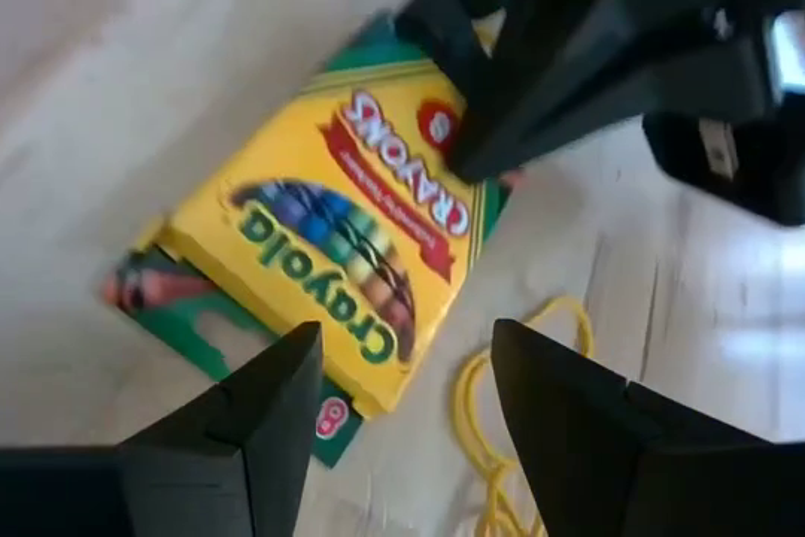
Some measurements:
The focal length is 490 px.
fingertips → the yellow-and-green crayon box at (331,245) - 34 millimeters
